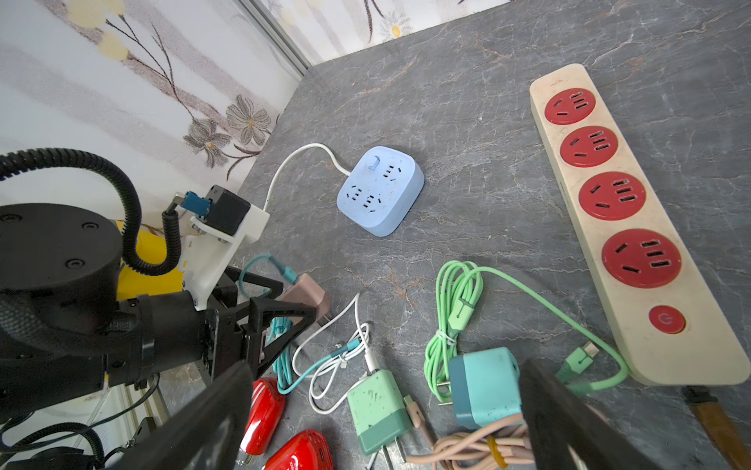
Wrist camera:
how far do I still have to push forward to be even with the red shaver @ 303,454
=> 63 millimetres
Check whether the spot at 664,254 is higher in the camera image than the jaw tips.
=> yes
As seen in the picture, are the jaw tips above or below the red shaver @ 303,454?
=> above
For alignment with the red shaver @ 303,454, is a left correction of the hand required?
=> yes
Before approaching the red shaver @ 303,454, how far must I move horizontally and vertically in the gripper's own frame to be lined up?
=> 70 millimetres left, then 185 millimetres down
